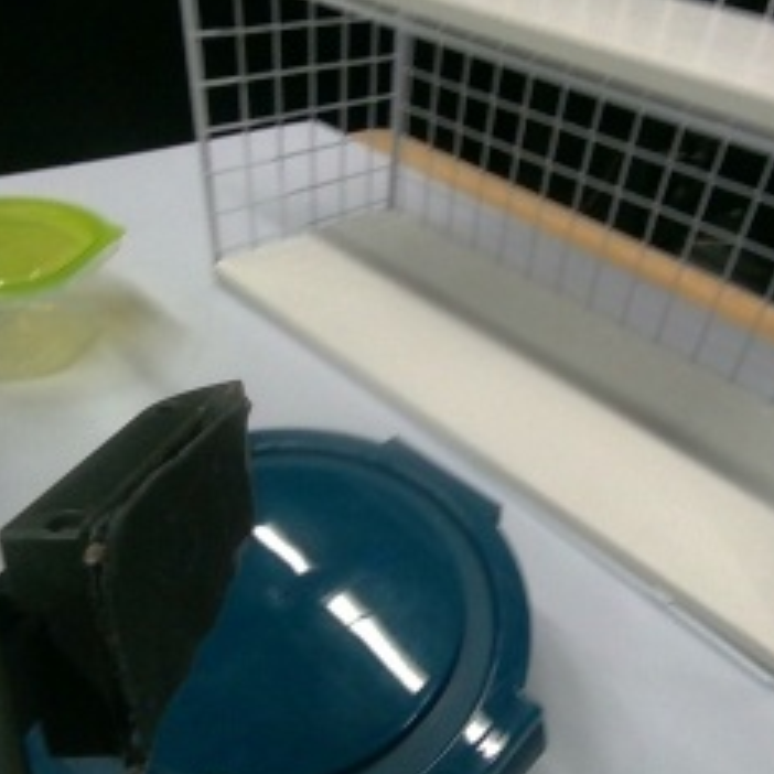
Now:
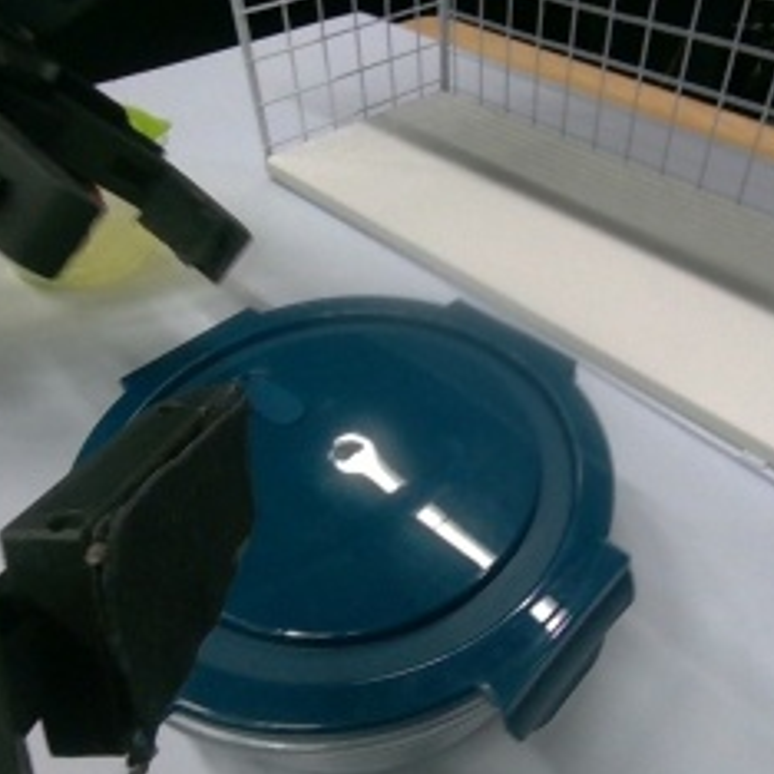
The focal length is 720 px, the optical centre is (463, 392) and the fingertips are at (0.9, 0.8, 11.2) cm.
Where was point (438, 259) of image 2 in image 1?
[374, 378]
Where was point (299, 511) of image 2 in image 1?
[239, 628]
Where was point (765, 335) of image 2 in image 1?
[676, 474]
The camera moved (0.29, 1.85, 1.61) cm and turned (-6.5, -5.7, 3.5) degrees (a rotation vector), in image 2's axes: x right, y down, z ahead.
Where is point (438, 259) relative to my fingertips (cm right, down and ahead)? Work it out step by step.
In image 1: (374, 378)
Lens distortion: small
Corrected for the turn = (374, 378) rotated by (6.5, 5.7, -3.5) degrees = (442, 299)
Parallax in y = 299 − 259 = 40 px
Pixels from centre = 299 − 392 = -93 px
Depth = (focal length × move down − pixels from centre × move ahead) / parallax = (720 × 1.85 − (-93) × 1.61) / 40 = (1332 − (-149.73)) / 40 = 1481.73 / 40 = 37.0 cm
Right of the camera = (x − centre x) × depth / focal length = (438 − 463) × 37.0 / 720 = -1.3 cm
Down from the camera = (y − centre y) × depth / focal length = (259 − 392) × 37.0 / 720 = -6.8 cm
Offset = (right, down, depth) − fingertips = (-1.3, -6.8, 37.0) − (0.9, 0.8, 11.2) = (-2.2, -7.6, 25.8) cm
Is that point where the fingertips would close? no
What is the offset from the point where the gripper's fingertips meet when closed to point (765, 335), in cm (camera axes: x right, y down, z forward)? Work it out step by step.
In image 1: (676, 474)
Lens distortion: small
Corrected for the turn = (676, 474) rotated by (6.5, 5.7, -3.5) degrees = (757, 378)
Parallax in y = 378 − 335 = 43 px
Pixels from centre = 378 − 392 = -14 px
Depth = (focal length × move down − pixels from centre × move ahead) / parallax = (720 × 1.85 − (-14) × 1.61) / 43 = (1332 − (-22.54)) / 43 = 1354.54 / 43 = 31.5 cm
Right of the camera = (x − centre x) × depth / focal length = (765 − 463) × 31.5 / 720 = 13.2 cm
Down from the camera = (y − centre y) × depth / focal length = (335 − 392) × 31.5 / 720 = -2.5 cm
Offset = (right, down, depth) − fingertips = (13.2, -2.5, 31.5) − (0.9, 0.8, 11.2) = (12.3, -3.3, 20.3) cm
Is that point where the fingertips would close? no
